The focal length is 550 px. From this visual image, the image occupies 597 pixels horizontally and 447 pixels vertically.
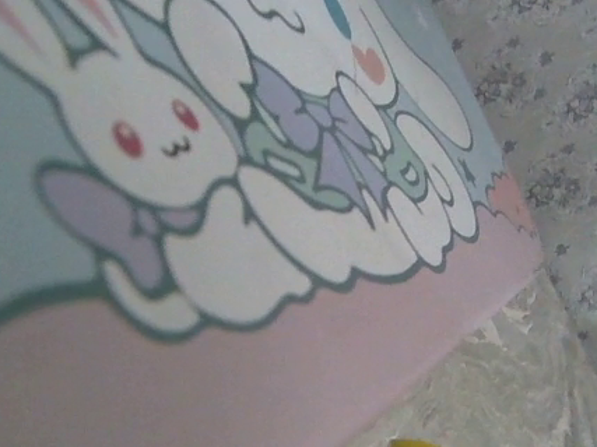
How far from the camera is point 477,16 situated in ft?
1.819

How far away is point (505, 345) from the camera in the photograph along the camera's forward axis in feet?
1.030

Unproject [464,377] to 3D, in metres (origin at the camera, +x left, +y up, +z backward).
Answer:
(-0.077, -0.072, -0.248)

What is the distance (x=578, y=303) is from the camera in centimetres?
54.1

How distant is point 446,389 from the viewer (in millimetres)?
227

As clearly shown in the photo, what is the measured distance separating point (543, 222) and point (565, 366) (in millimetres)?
185

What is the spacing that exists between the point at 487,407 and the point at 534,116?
37.4 cm

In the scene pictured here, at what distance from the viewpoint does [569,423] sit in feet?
1.152

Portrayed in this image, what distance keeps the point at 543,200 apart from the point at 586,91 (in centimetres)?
10.8

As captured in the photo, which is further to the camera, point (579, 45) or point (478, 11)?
point (478, 11)

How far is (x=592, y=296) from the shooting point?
53.4 centimetres

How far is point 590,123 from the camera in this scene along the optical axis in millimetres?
517

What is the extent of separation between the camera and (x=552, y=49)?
1.725 ft

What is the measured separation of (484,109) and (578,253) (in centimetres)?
17.2

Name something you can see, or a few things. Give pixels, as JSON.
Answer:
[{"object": "light-blue cartoon tin", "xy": [204, 207]}]

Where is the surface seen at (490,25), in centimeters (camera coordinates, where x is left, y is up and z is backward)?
(-18.9, 19.4, -55.0)
